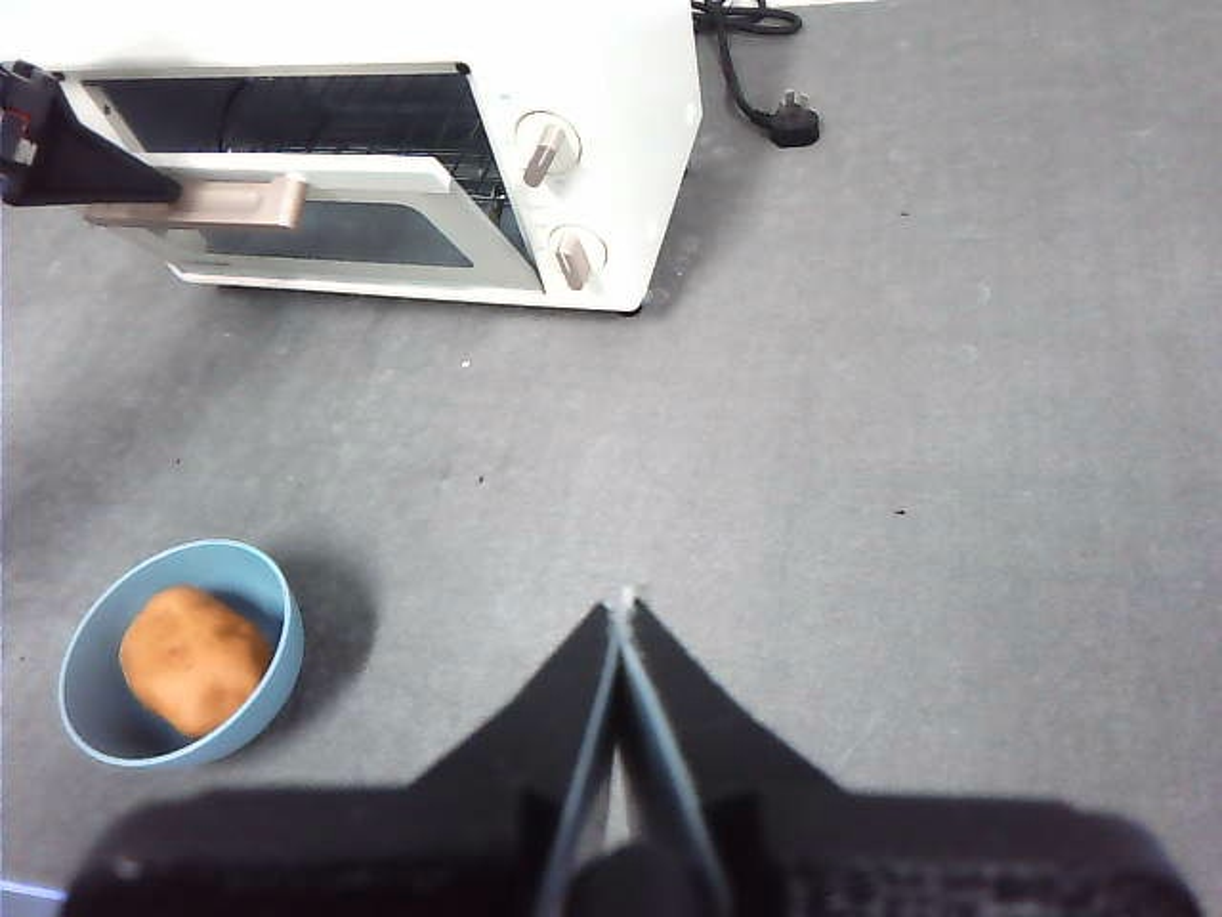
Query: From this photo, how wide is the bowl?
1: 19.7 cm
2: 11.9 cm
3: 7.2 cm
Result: 2
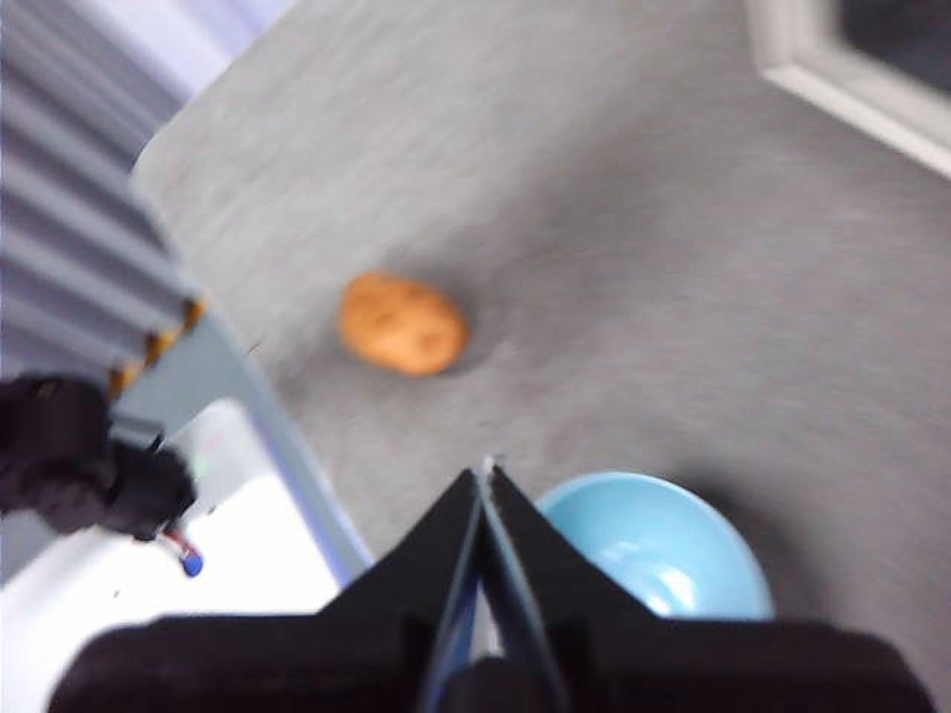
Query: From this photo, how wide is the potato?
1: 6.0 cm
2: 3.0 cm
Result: 1
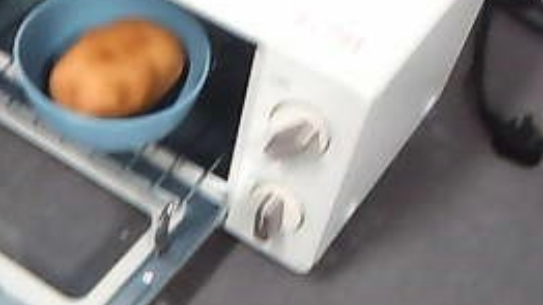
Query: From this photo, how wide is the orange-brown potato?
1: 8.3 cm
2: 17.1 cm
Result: 1
